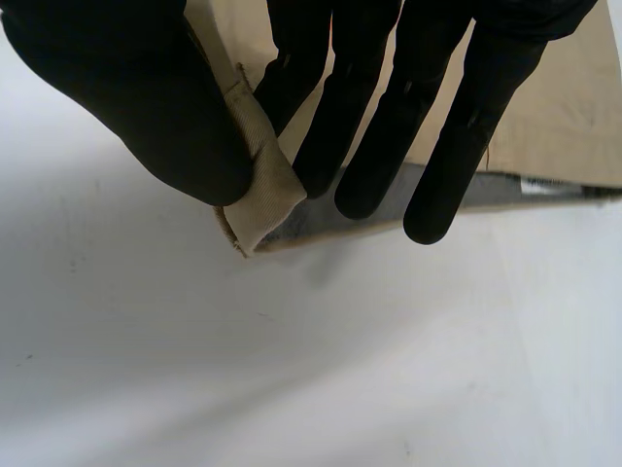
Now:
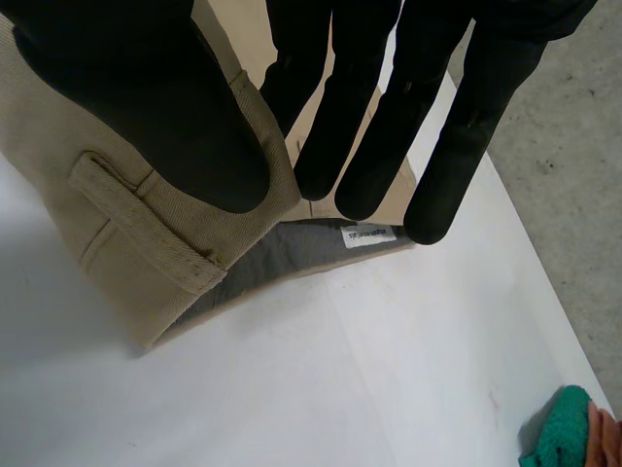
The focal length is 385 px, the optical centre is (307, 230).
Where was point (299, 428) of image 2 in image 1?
[429, 280]
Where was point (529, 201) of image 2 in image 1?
out of view
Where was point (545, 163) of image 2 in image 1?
out of view
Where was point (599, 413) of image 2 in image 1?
out of view
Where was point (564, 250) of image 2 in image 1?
out of view
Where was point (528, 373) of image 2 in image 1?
out of view
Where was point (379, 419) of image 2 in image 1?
[509, 298]
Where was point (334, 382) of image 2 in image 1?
[468, 253]
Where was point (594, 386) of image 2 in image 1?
out of view
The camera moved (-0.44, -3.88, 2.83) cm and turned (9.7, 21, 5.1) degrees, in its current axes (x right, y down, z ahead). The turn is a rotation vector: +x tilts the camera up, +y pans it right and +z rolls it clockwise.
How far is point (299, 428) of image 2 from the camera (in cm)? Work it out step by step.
Match in image 1: (429, 280)
Lens distortion: small
With the camera's turn undone = (429, 280) rotated by (-9.7, -21, -5.1) degrees = (292, 340)
Parallax in y = 340 - 428 = -88 px
Pixels from centre = 340 - 230 = 110 px
Depth = (focal length * move down - pixels from centre * move ahead) / parallax = (385 * (-3.88) - 110 * 2.83) / (-88) = (-1493.8 - 311.3) / (-88) = -1805.1 / (-88) = 20.5 cm
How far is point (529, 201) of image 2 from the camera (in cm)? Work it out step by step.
Match in image 1: out of view, so can't triangulate
Depth by eye ≈ 65.1 cm
